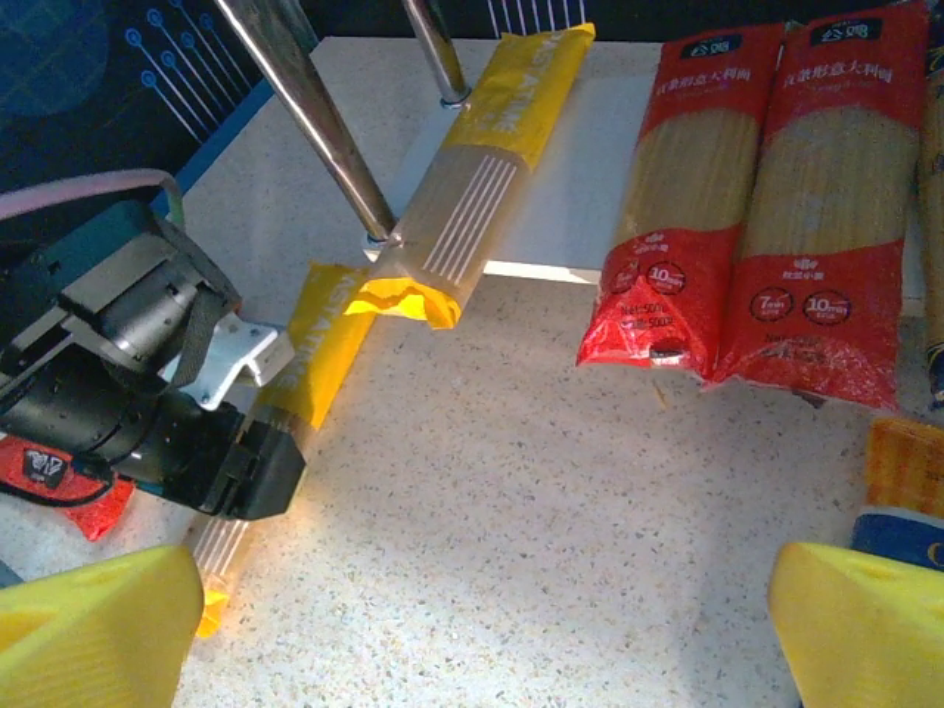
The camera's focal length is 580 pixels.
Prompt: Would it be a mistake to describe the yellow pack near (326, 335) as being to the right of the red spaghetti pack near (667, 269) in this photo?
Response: yes

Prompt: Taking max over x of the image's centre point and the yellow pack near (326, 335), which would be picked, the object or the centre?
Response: the centre

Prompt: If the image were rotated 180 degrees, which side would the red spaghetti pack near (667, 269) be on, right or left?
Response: left

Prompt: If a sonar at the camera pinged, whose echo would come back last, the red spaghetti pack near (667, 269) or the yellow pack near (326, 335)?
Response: the yellow pack

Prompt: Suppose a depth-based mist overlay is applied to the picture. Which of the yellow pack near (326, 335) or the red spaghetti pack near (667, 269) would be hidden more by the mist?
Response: the yellow pack

